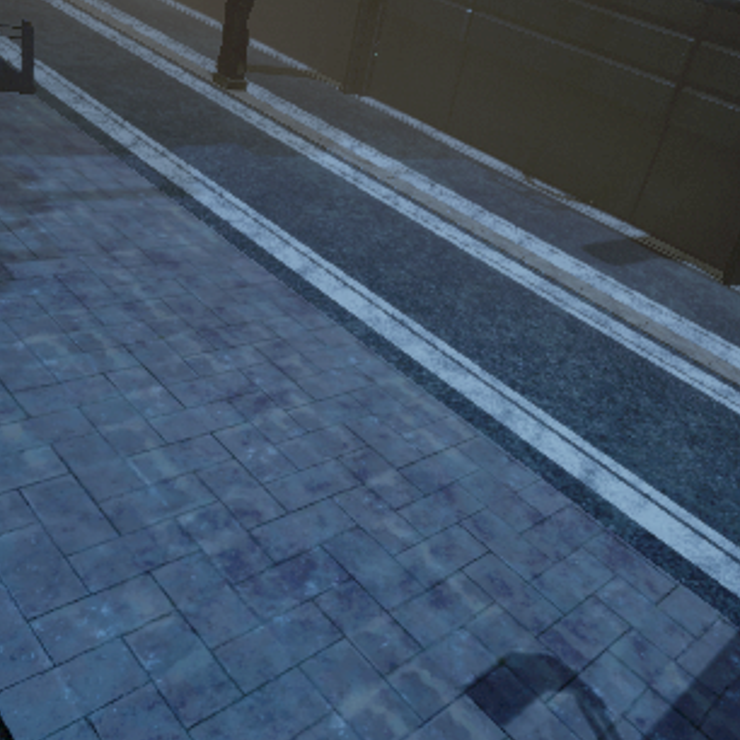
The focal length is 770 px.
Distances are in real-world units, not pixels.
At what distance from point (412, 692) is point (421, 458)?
2700mm

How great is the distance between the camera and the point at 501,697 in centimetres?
546

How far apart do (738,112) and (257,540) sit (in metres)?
13.2

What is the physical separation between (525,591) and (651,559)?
1.49m

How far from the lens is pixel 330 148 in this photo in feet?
53.9

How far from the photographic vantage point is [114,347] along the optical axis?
27.2 feet

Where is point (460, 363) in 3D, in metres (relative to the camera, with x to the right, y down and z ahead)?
(1.18, -0.08, 9.55)

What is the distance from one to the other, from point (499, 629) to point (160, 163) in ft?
33.6

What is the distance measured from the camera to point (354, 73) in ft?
70.4

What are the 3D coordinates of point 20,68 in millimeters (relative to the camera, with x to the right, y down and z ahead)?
(-6916, -6092, 16296)

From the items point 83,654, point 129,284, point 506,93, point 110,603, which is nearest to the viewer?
point 83,654

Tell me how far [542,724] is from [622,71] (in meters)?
14.6

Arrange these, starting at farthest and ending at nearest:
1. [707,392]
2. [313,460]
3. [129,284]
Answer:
[707,392] → [129,284] → [313,460]

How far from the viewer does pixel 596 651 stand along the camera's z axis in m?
5.98

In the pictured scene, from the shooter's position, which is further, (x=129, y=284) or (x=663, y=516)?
(x=129, y=284)

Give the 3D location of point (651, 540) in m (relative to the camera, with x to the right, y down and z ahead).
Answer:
(2.76, 1.65, 7.30)

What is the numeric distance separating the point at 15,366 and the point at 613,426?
6.39 metres

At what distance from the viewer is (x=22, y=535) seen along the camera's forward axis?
19.5 ft

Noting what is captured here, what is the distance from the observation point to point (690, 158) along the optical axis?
15559mm

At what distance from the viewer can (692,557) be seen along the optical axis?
7200 mm

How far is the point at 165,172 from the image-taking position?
13.0 metres

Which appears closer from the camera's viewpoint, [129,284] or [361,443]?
[361,443]
